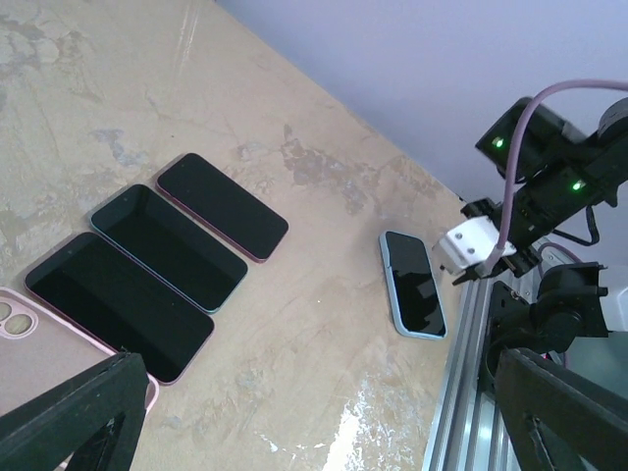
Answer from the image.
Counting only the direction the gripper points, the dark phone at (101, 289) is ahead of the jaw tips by 19.7 cm.
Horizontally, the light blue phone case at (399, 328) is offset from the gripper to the right.
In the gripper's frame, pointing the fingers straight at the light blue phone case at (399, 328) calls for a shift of 9.7 cm to the right and 22.3 cm down.
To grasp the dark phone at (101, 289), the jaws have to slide left.
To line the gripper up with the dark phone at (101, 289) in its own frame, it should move 18.3 cm to the left and 10.7 cm down.
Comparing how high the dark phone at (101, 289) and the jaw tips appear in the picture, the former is higher.
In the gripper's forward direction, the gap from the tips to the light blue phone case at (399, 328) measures 29.4 cm.
